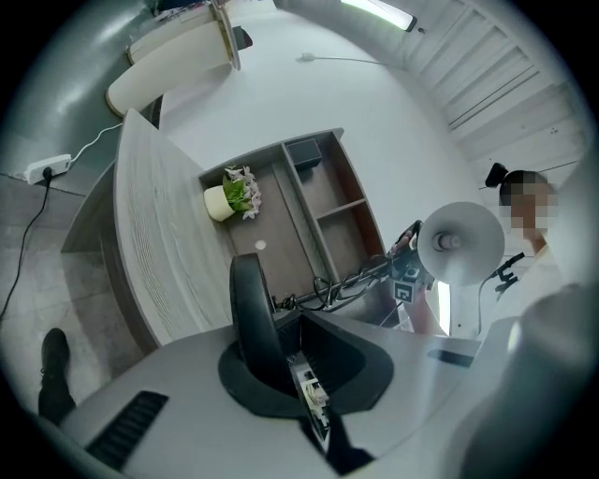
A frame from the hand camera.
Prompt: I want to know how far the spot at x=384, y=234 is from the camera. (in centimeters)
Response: 65.3 cm

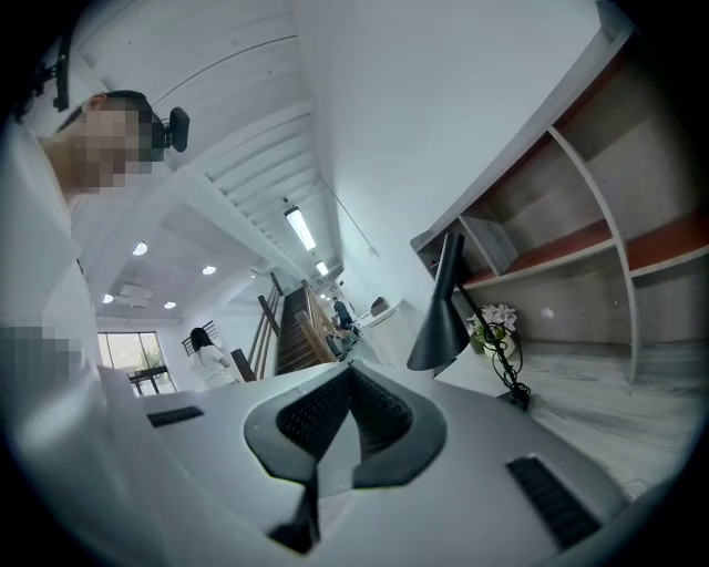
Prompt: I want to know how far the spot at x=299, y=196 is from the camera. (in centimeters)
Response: 210.5 cm

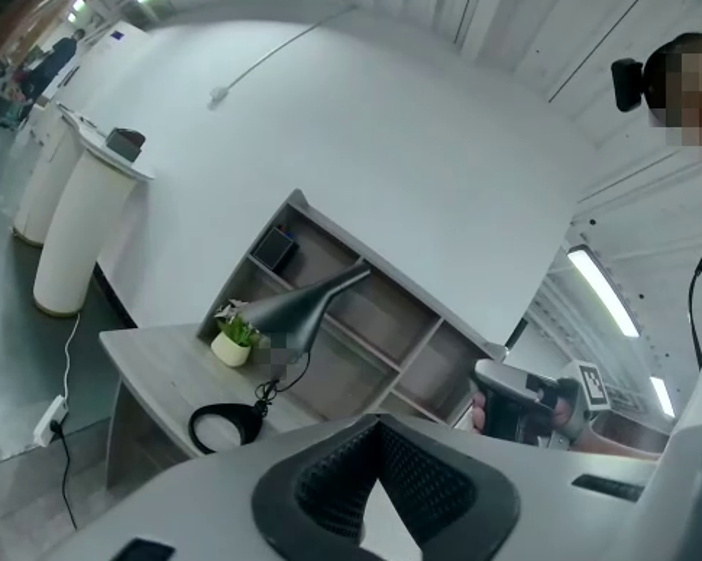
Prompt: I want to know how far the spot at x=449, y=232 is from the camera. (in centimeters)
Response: 80.4 cm

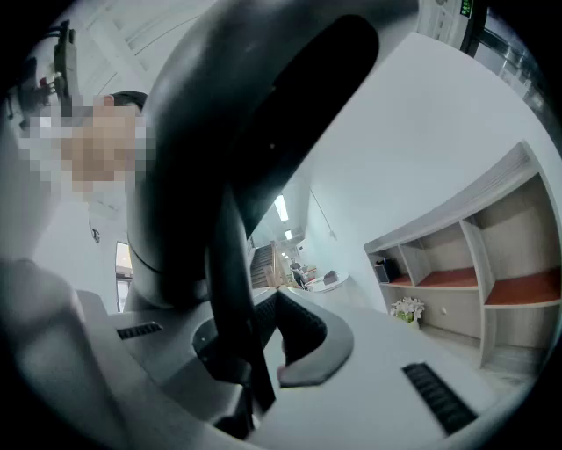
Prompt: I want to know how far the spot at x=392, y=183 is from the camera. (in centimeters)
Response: 56.5 cm

